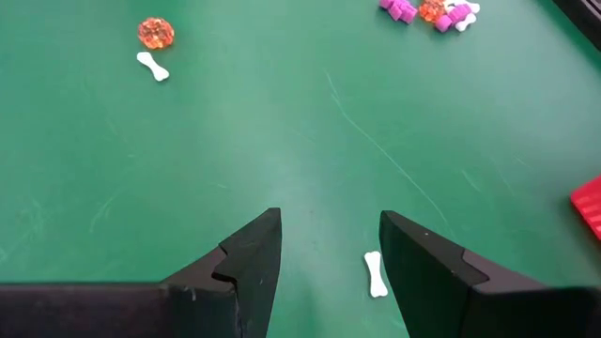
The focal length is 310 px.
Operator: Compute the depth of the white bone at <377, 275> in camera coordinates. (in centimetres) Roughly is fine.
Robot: 18 centimetres
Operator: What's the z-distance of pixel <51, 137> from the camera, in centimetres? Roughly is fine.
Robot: 18 centimetres
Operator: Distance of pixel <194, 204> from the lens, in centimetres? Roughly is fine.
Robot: 18 centimetres
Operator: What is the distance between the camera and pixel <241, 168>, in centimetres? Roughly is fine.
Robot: 19 centimetres
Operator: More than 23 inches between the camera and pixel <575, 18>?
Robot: No
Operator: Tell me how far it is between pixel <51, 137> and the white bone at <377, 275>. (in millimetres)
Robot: 209 millimetres
